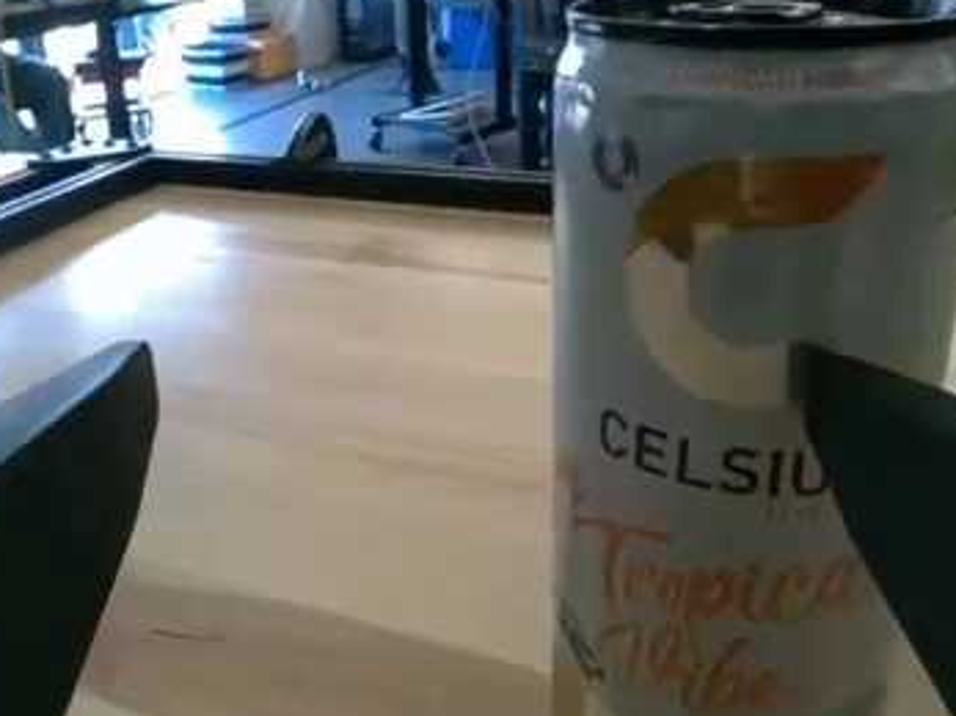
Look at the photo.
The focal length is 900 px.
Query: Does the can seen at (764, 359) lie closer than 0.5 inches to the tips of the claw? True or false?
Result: false
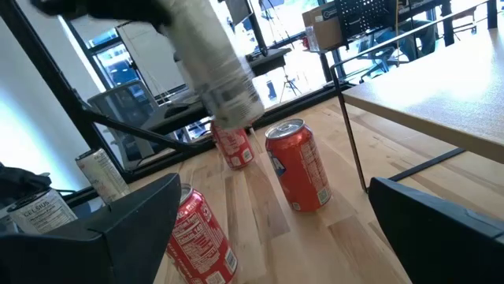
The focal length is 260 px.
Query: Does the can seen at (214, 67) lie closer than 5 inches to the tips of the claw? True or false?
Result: false
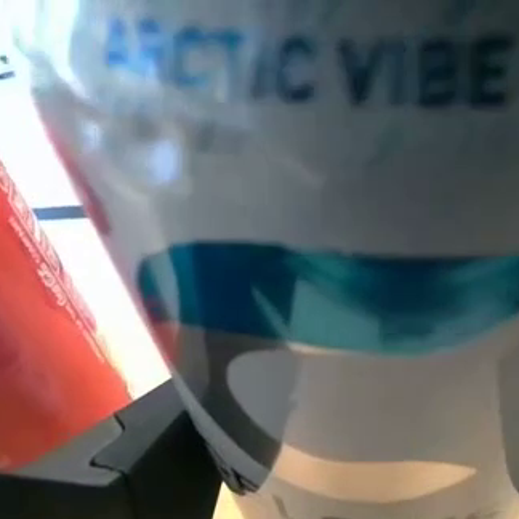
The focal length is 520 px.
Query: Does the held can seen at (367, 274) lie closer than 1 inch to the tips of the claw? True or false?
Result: false
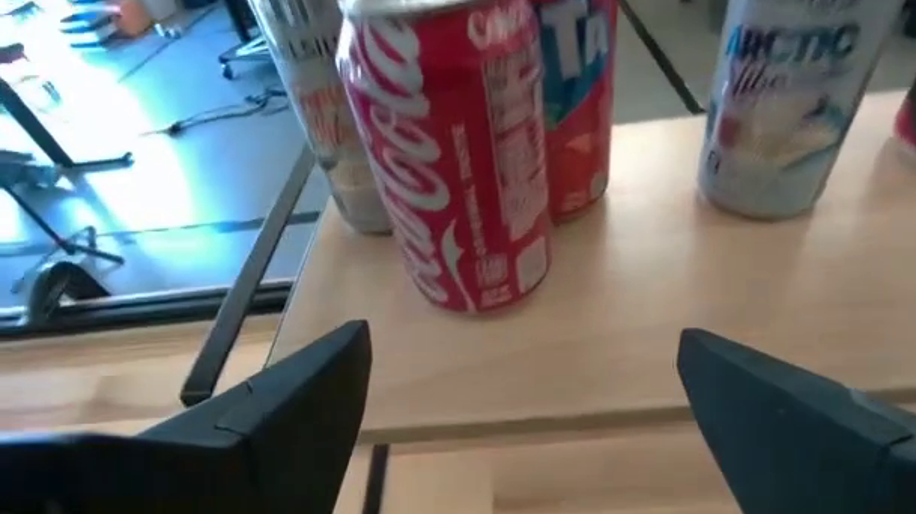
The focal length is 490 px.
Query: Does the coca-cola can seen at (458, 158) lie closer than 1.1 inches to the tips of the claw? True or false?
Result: false
